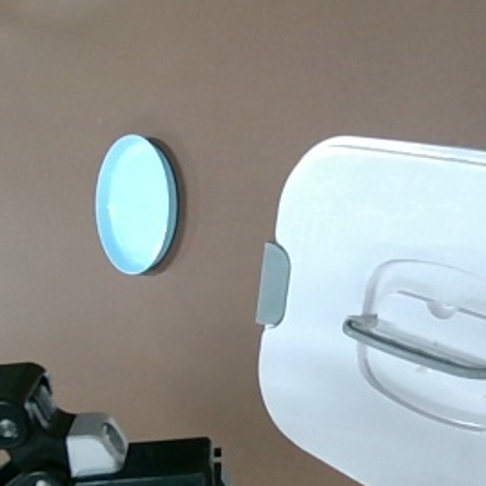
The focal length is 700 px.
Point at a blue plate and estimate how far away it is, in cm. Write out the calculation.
Location: (135, 182)
Edges: (137, 136), (137, 272)
Apparent size = 272 − 136 = 136 px
True size ≈ 18.1 cm
Distance from the camera = focal length × true size ÷ apparent size = 700 × 18.1 ÷ 136 = 93.2 cm
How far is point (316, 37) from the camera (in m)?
0.71
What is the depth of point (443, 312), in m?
0.44
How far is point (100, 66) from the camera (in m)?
1.01
